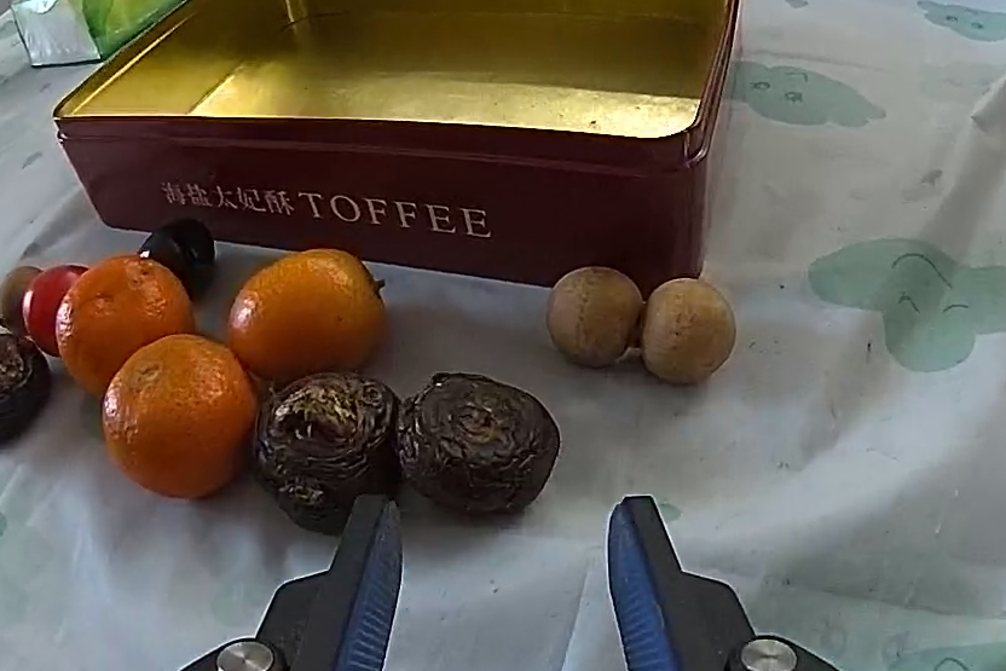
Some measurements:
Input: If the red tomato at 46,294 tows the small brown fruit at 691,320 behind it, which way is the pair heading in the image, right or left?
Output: left
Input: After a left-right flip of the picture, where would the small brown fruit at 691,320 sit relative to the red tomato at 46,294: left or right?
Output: left
